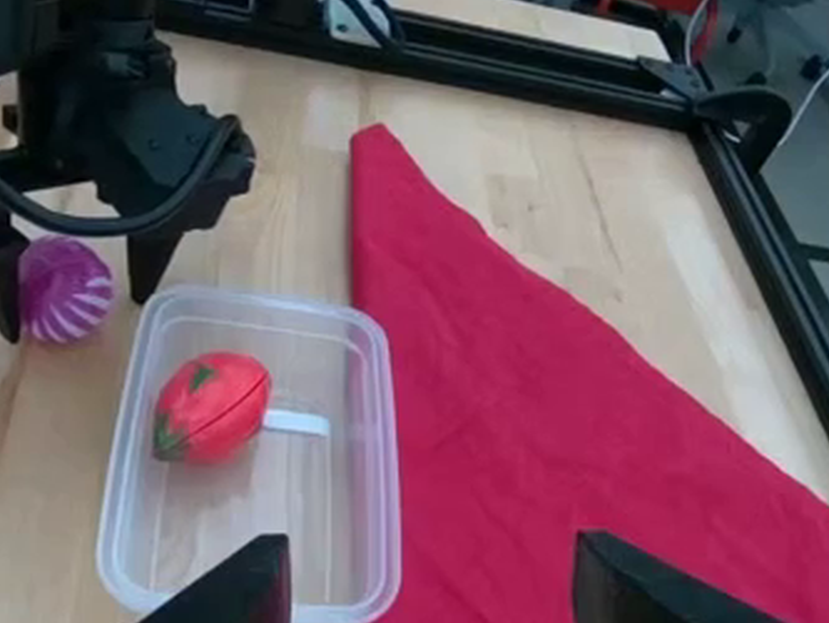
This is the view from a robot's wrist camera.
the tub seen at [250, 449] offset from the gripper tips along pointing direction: 28.6 centimeters
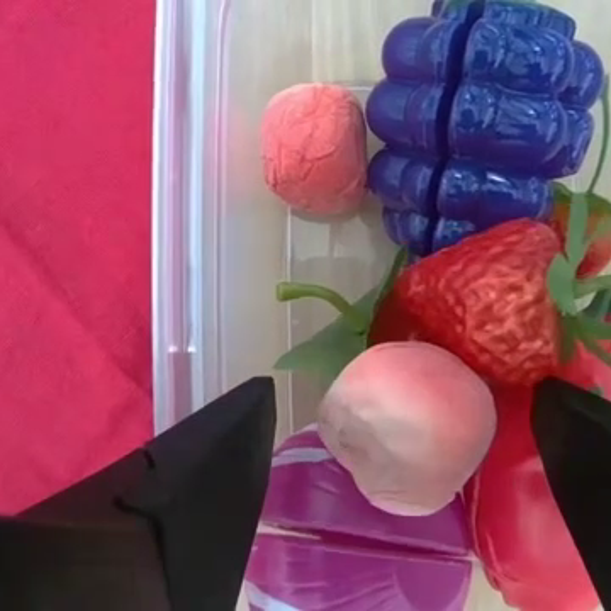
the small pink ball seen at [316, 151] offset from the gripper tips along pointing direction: 2.8 centimeters
